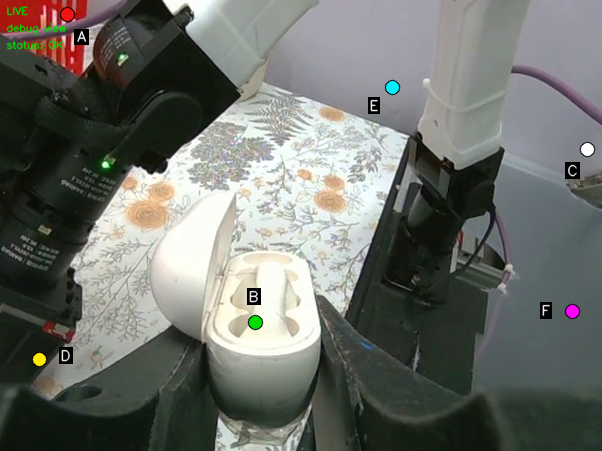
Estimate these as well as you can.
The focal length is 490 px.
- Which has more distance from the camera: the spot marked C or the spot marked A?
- the spot marked C
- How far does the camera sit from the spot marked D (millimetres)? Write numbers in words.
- three hundred twenty-four millimetres
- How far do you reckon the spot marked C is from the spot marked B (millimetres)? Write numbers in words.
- eight hundred nine millimetres
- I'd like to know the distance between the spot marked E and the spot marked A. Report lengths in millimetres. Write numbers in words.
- four hundred eighty millimetres
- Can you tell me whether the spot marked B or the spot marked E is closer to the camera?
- the spot marked B
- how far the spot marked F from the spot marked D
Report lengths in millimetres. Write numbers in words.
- five hundred forty-seven millimetres
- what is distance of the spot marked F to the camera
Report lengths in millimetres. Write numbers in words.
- five hundred sixty-six millimetres
